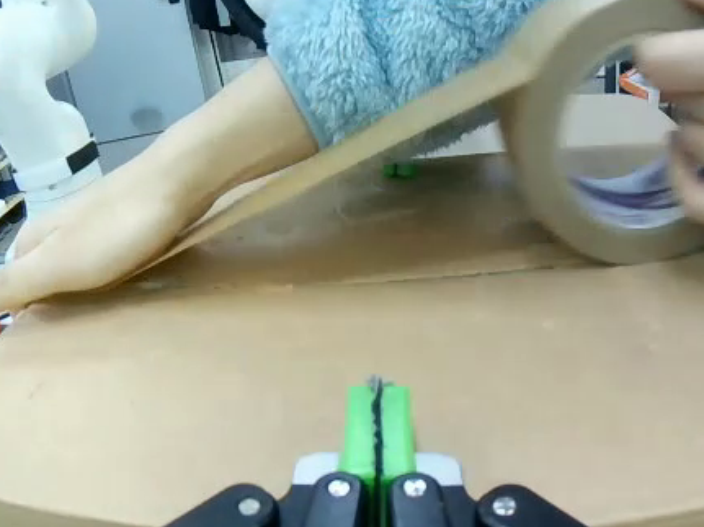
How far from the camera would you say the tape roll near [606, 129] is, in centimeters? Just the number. 62.8
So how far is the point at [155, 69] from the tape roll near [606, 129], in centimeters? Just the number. 374.8
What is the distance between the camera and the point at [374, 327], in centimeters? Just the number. 21.0
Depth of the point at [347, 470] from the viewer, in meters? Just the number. 0.116
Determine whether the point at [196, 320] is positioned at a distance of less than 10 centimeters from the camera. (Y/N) N
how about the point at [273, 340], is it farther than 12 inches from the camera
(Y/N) N
